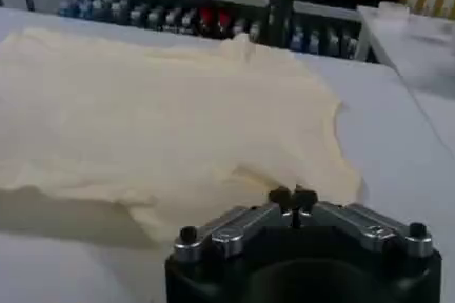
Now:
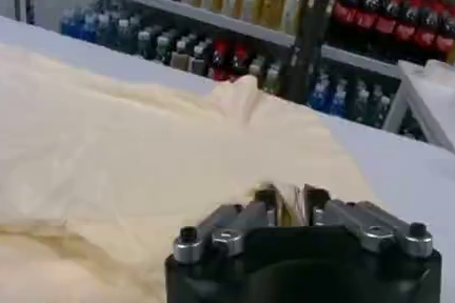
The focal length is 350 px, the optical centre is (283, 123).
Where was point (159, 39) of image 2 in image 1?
[149, 16]
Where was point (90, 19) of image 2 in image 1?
[84, 7]
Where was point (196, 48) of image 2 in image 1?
[183, 20]
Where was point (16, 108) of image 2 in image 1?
[109, 71]
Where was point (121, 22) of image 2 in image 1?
[114, 6]
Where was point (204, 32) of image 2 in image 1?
[188, 4]
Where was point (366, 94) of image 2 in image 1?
[336, 39]
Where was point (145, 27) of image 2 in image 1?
[135, 7]
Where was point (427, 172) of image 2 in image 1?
[370, 80]
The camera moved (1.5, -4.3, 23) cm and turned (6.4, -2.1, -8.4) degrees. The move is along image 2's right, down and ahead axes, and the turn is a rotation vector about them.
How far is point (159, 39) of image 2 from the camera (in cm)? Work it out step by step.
In image 1: (149, 16)
Lens distortion: small
With the camera's turn undone = (149, 16) rotated by (-6.4, 2.1, 8.4) degrees = (181, 42)
Disparity in x = 181 − 159 = 22 px
Pixels from centre = 181 − 283 = -102 px
Depth = (focal length × move right − pixels from centre × move ahead) / disparity = (350 × 1.5 − (-102) × 23) / 22 = (525 − (-2346)) / 22 = 2871 / 22 = 130.5 cm
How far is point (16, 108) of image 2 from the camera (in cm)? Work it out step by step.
In image 1: (109, 71)
Lens distortion: small
With the camera's turn undone = (109, 71) rotated by (-6.4, 2.1, 8.4) degrees = (133, 88)
Disparity in x = 133 − 16 = 117 px
Pixels from centre = 133 − 283 = -150 px
Depth = (focal length × move right − pixels from centre × move ahead) / disparity = (350 × 1.5 − (-150) × 23) / 117 = (525 − (-3450)) / 117 = 3975 / 117 = 34.0 cm
